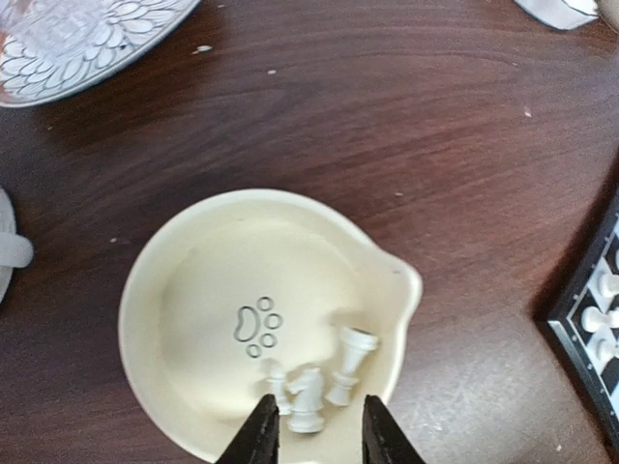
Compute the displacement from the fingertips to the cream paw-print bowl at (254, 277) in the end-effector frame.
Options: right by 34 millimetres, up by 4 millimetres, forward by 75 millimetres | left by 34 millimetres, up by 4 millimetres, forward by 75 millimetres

left by 34 millimetres, up by 4 millimetres, forward by 75 millimetres

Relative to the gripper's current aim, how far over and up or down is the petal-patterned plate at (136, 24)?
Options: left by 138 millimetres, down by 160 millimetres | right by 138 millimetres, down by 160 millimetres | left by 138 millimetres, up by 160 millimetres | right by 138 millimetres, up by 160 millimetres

left by 138 millimetres, up by 160 millimetres

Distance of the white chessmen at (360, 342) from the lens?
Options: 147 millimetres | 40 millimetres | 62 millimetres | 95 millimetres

147 millimetres

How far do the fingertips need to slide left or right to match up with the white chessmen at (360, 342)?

right by 18 millimetres

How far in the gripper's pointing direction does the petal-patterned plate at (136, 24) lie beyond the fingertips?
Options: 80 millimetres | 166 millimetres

166 millimetres

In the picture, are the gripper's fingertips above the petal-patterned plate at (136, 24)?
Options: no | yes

no

